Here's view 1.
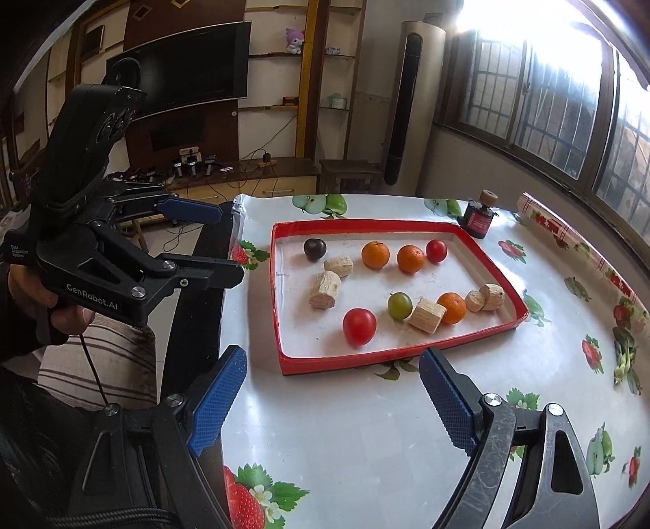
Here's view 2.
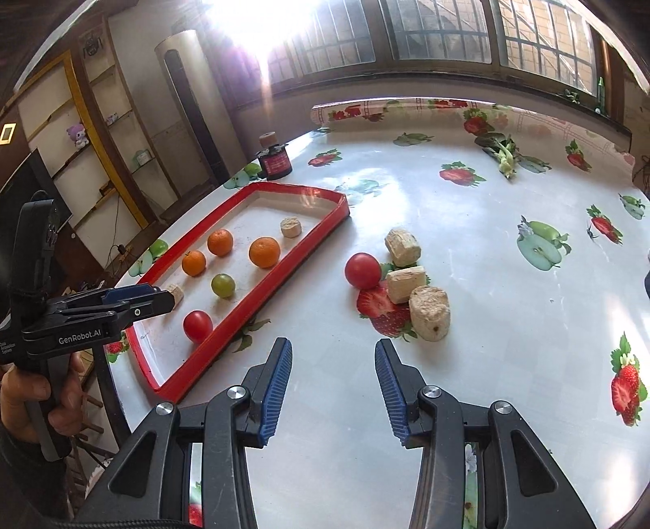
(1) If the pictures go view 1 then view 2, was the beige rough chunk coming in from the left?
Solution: Yes.
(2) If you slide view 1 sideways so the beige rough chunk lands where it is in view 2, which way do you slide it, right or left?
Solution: Right.
